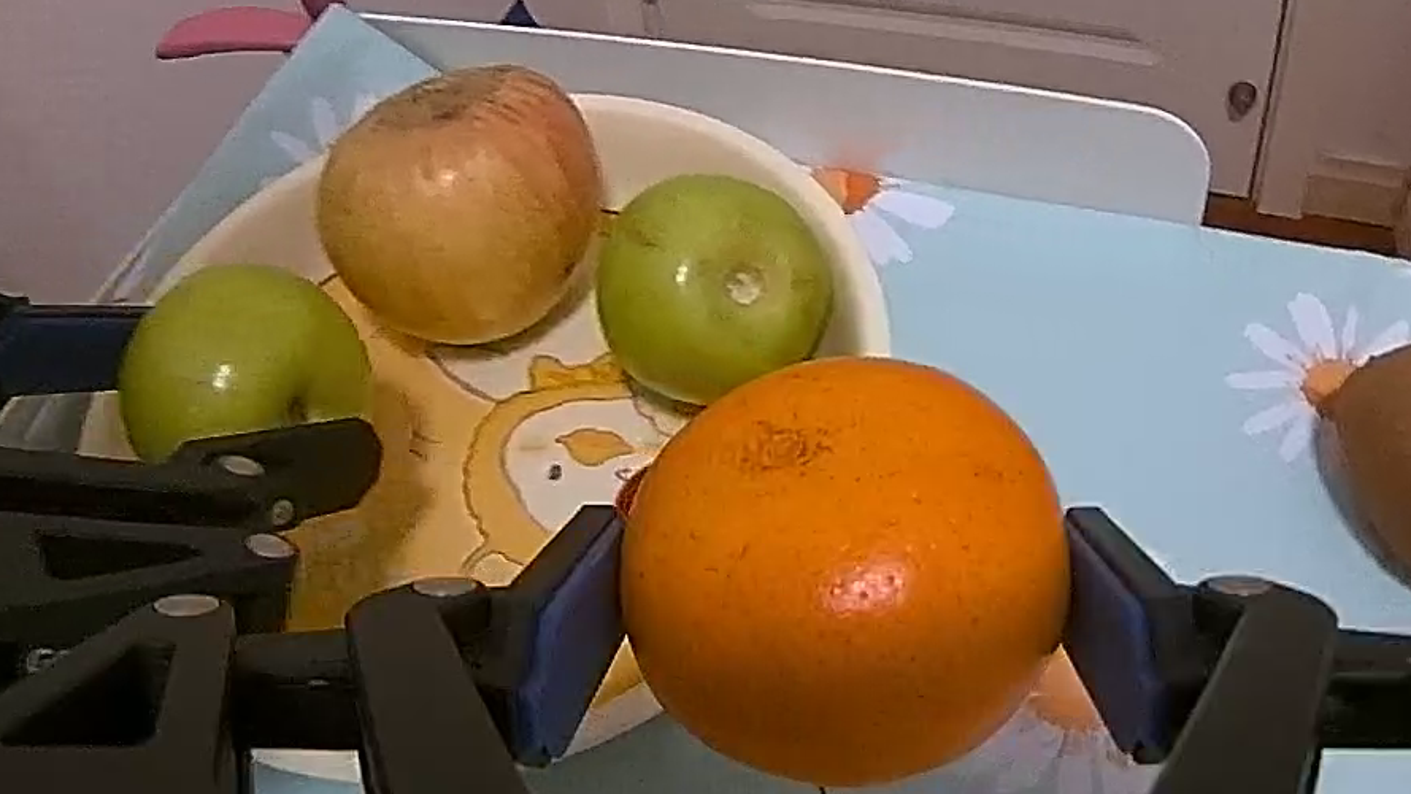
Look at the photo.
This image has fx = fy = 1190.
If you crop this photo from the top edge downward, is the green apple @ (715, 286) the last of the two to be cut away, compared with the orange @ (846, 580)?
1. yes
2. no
2.
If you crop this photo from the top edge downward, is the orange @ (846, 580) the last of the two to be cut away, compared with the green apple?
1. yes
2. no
1.
